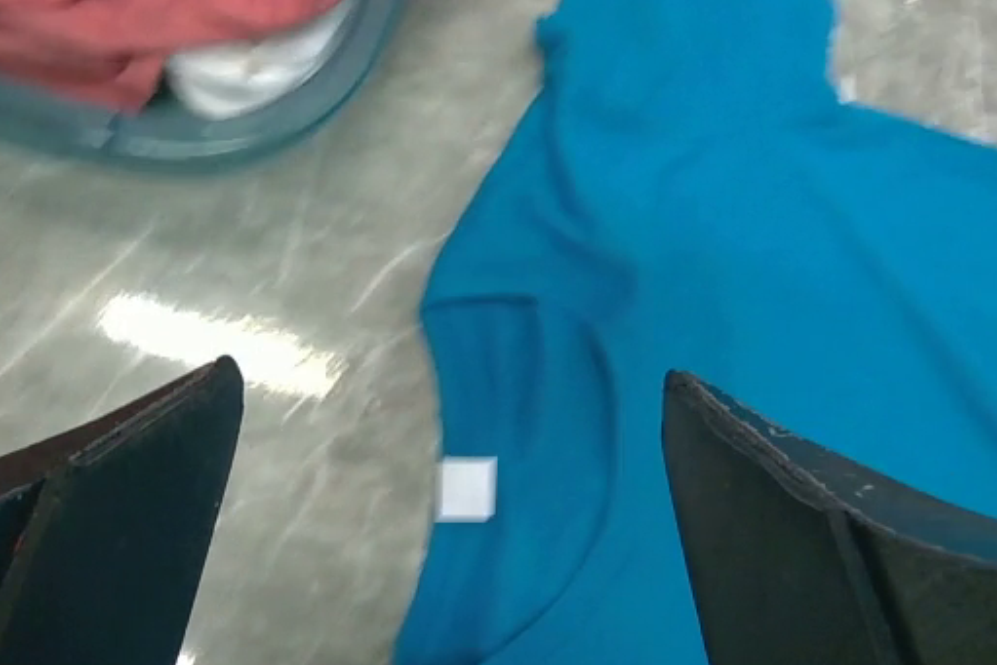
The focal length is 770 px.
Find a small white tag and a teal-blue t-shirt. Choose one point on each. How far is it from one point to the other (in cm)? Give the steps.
Small white tag: pixel (467, 478), depth ≈ 33.8 cm
Teal-blue t-shirt: pixel (882, 279), depth ≈ 42.6 cm
Offset across the image ≈ 24.9 cm
Depth offset = 42.6 − 33.8 = 8.8 cm
Total distance = √(offset across the image² + depth offset²) = √(24.9² + 8.8²) = 26.4 cm
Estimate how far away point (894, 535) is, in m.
0.071
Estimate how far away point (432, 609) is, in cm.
32.5
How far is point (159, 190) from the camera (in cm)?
33.8
